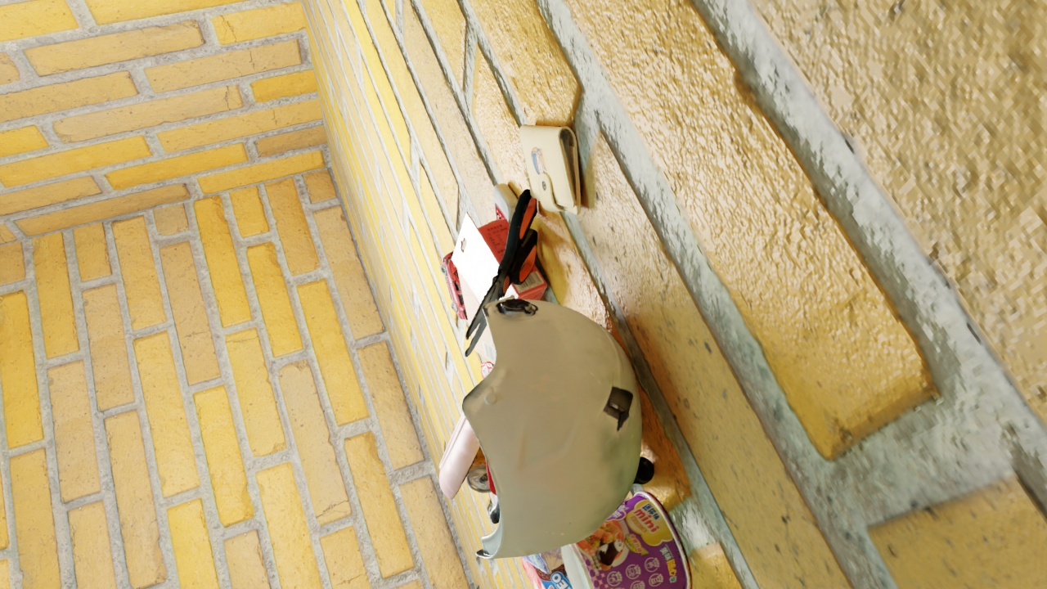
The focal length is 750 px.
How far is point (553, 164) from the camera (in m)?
0.725
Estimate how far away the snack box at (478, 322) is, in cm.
115.7
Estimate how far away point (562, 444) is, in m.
0.628
